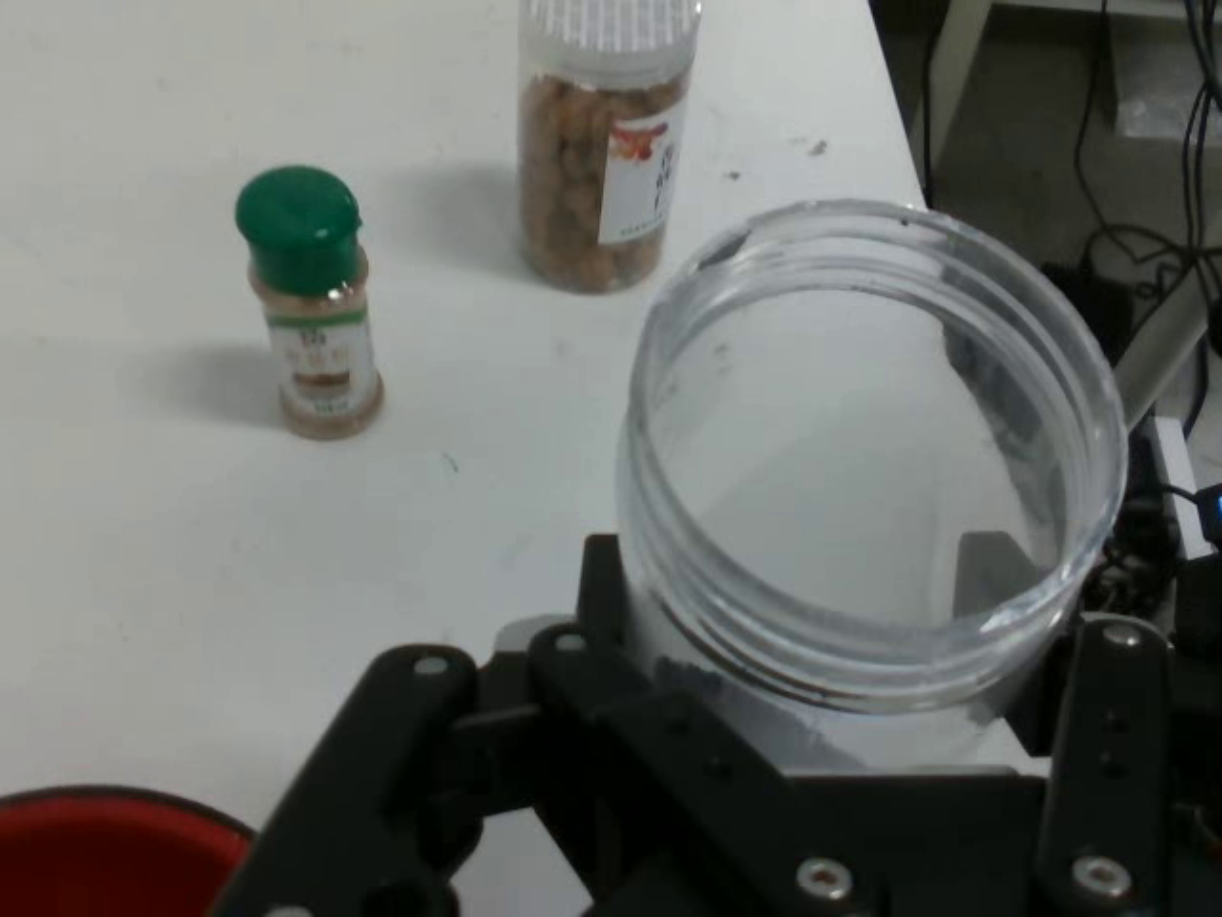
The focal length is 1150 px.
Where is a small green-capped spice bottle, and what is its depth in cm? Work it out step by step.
Pixel: (298, 214)
Opposite edges: (264, 312), (365, 290)
Apparent span = sqrt((365 - 264)^2 + (312 - 290)^2) = 103 px
Real span: about 3.3 cm
Distance = focal length * real span / apparent span = 1150 * 3.3 / 103 = 36.8 cm
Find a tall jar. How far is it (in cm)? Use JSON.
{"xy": [604, 65], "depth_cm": 39.0}
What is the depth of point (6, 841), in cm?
28.1
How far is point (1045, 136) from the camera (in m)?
1.418
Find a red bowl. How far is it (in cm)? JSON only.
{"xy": [86, 851], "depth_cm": 29.0}
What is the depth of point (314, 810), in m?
0.111
